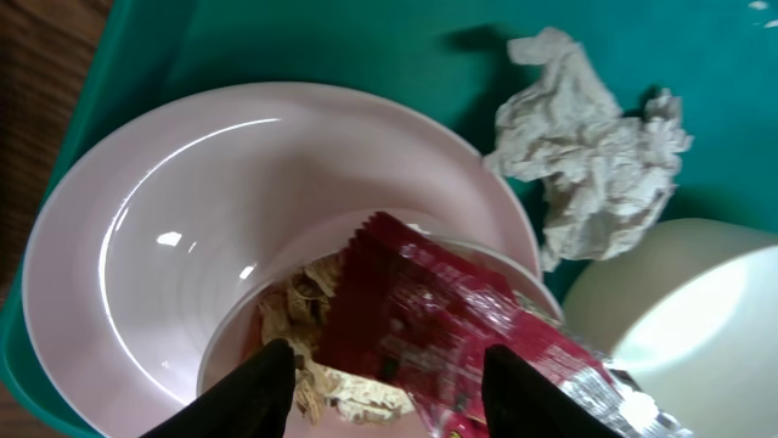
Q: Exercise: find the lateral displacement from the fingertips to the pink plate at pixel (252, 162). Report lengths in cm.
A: left by 4.5 cm
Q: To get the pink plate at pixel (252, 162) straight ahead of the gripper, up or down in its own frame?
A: up
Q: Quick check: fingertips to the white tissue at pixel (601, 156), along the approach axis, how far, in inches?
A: 2.0 in
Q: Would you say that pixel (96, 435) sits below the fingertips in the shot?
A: yes
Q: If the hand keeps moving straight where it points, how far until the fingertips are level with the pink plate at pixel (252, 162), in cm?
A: 5.5 cm
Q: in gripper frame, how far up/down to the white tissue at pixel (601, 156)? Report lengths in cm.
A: up by 3.5 cm
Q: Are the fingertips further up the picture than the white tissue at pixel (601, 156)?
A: no
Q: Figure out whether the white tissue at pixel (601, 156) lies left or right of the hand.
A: right
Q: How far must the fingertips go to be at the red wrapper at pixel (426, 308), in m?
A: 0.016 m
